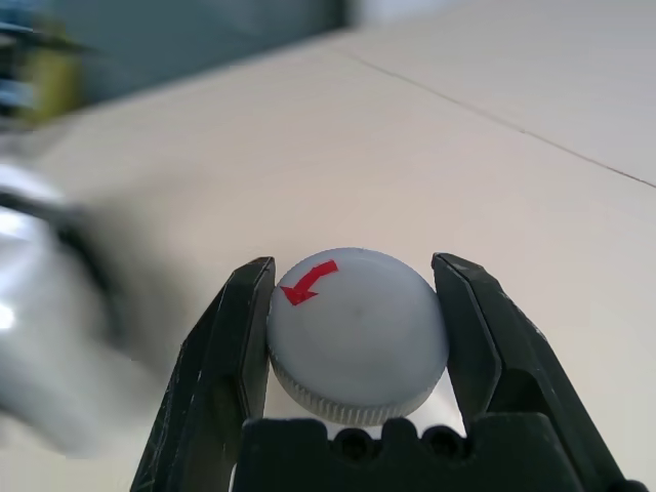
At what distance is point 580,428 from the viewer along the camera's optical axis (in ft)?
0.226

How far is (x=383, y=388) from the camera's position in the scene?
0.097m

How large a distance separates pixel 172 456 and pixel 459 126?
1.688 ft

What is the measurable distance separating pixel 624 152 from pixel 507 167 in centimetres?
12.5

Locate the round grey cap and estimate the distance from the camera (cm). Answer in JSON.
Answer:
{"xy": [360, 344], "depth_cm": 10.1}

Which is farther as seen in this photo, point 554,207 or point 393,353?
point 554,207

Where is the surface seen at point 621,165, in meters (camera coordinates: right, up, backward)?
(0.307, 0.083, -0.410)

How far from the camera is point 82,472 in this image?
9.80 inches

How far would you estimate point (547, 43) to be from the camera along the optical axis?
0.678 metres

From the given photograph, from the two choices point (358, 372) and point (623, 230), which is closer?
point (358, 372)

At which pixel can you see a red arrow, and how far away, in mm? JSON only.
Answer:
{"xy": [309, 283], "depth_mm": 114}

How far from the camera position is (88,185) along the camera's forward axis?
1.626 ft

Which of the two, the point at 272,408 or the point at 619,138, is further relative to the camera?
the point at 619,138

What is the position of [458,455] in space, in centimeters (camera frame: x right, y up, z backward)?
(2.1, -3.2, -6.1)

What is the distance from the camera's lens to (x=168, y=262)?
377 mm

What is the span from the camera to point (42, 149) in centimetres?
58.9

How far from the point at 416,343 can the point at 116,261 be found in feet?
1.176

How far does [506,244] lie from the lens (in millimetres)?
349

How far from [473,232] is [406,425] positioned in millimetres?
327
